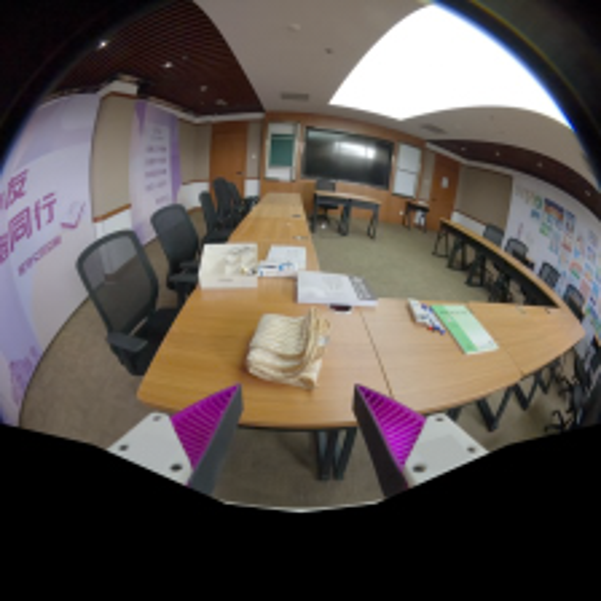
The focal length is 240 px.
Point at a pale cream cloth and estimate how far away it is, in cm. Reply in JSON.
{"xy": [285, 350], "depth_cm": 51.9}
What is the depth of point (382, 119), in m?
3.771
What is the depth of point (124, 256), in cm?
92.3
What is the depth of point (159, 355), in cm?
51.8
